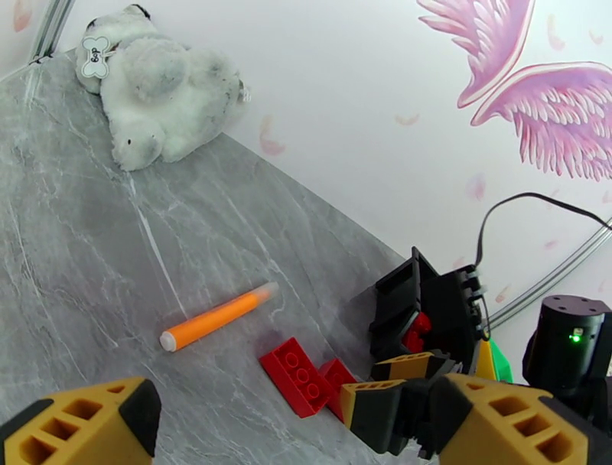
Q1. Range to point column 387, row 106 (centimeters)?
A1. 42 centimeters

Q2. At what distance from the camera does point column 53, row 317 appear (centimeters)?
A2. 16 centimeters

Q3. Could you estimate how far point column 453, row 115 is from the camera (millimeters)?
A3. 422 millimeters

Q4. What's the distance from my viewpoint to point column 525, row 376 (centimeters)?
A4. 17 centimeters

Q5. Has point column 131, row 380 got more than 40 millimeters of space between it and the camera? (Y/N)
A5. Y

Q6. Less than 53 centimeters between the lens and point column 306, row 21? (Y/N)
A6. Y

